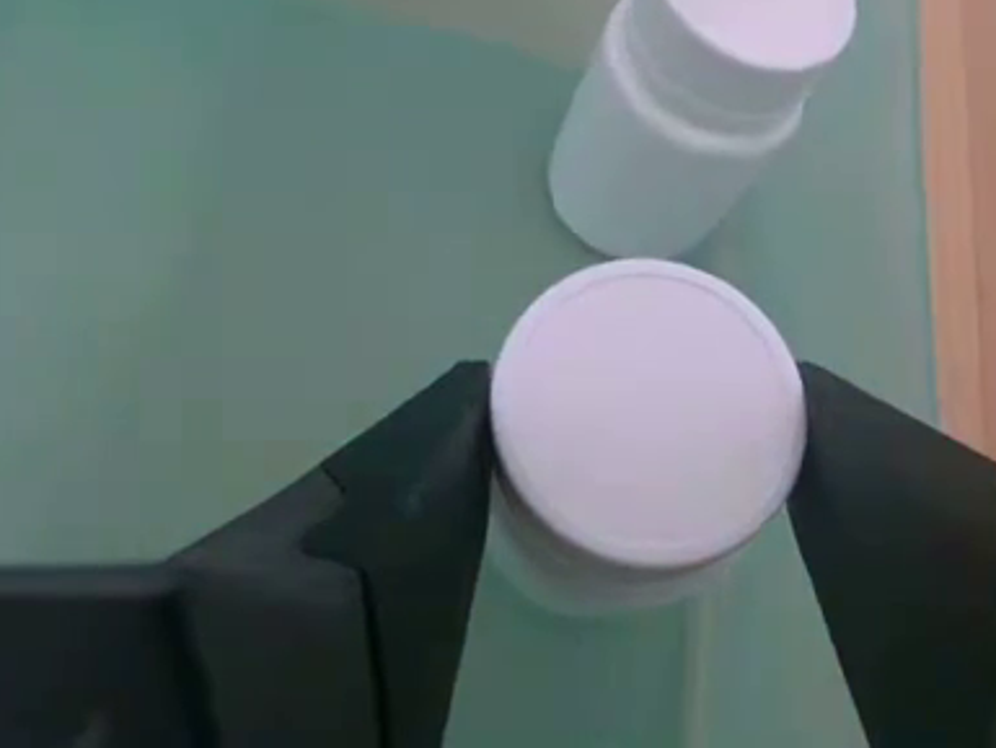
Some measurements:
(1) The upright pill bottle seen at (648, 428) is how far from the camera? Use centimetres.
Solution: 9.5 centimetres.
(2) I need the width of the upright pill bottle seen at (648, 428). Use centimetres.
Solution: 3.5 centimetres.
